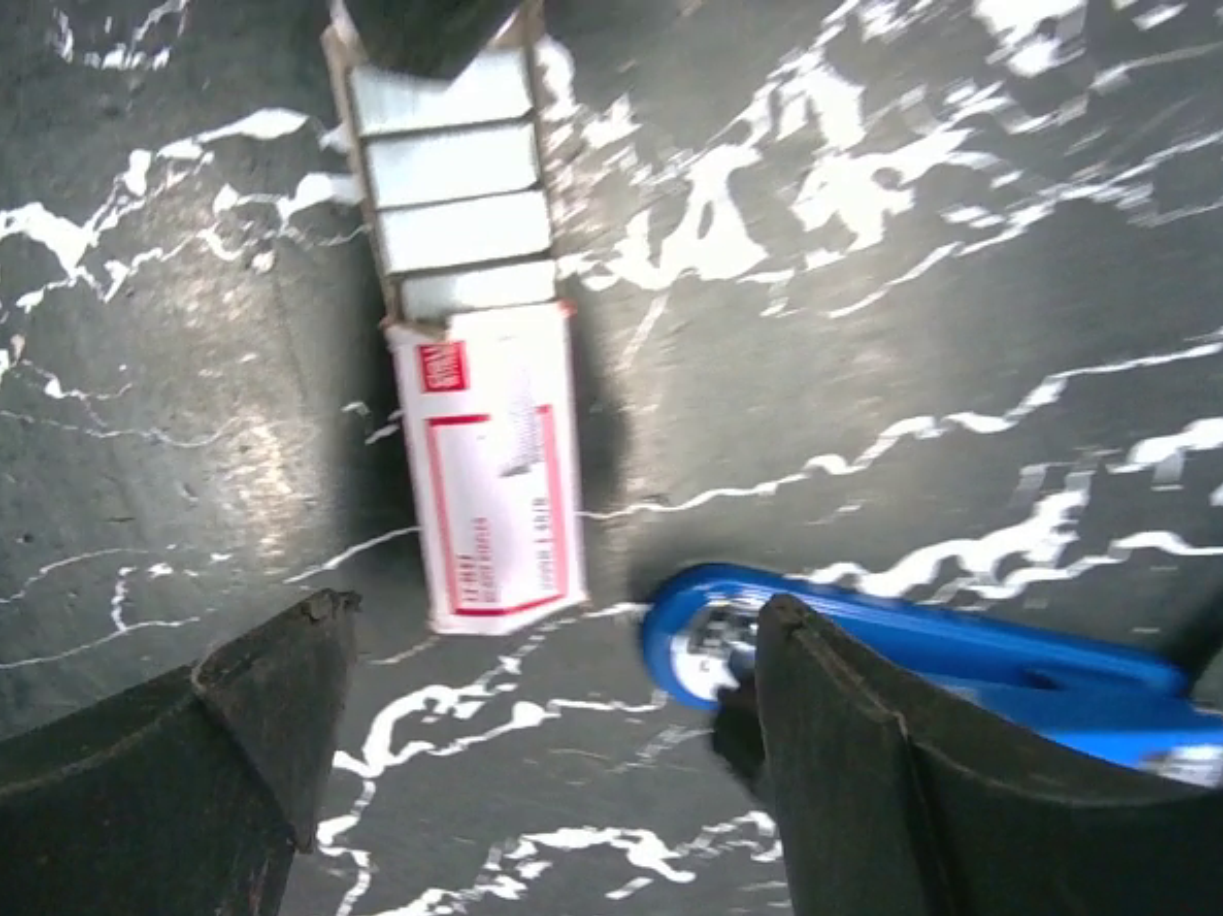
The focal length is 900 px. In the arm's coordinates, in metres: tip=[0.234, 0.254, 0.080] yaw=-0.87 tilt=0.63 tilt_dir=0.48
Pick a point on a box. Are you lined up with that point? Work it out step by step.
Box: pixel (487, 411)
Spot straight below the gripper: (525, 538)
Offset right in the image ≈ -0.007 m
Offset up in the image ≈ 0.028 m
Image right, in the arm's axes = (cos(yaw), sin(yaw)) = (cos(-0.87), sin(-0.87)) = (0.645, -0.764)
Image up, in the arm's axes = (-sin(yaw), cos(yaw)) = (0.764, 0.645)
Move = offset right × image right + offset up × image up = -0.007 × (0.645, -0.764) + 0.028 × (0.764, 0.645) = (0.017, 0.023) m
New position = tip + move = (0.234, 0.254) + (0.017, 0.023) = (0.251, 0.277) m
Distance to move = √(0.017² + 0.023²) = 0.029 m
Lined up (within 0.02 m)? 0.029 ≥ 0.02, so no
